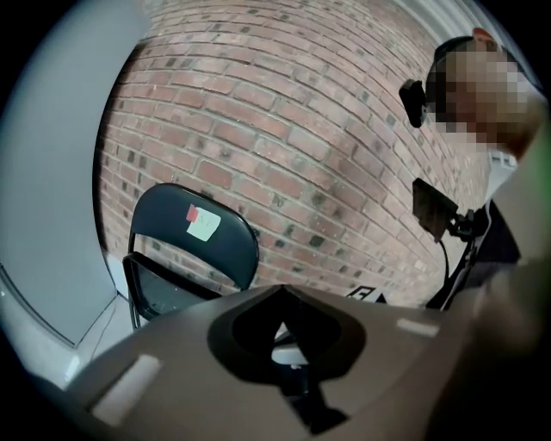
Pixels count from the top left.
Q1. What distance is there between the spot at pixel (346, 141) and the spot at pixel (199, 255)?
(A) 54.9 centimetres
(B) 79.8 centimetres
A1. A

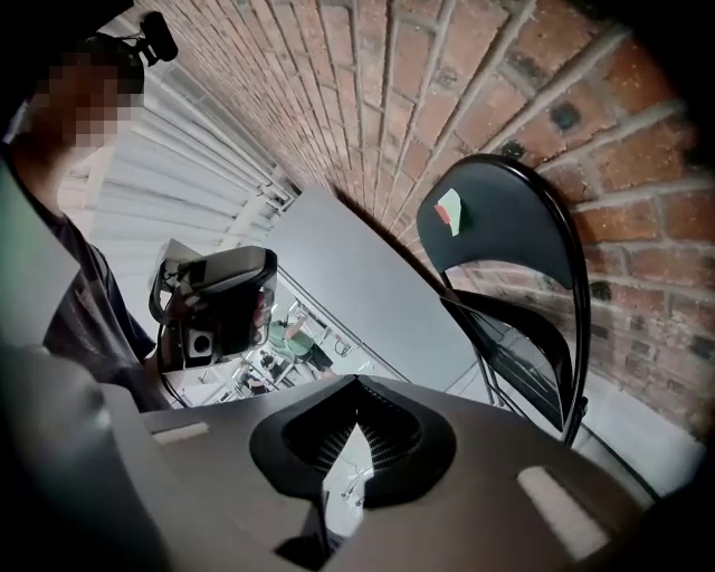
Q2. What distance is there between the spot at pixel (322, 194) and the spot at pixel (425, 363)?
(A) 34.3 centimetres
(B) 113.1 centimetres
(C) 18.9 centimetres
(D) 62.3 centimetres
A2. B

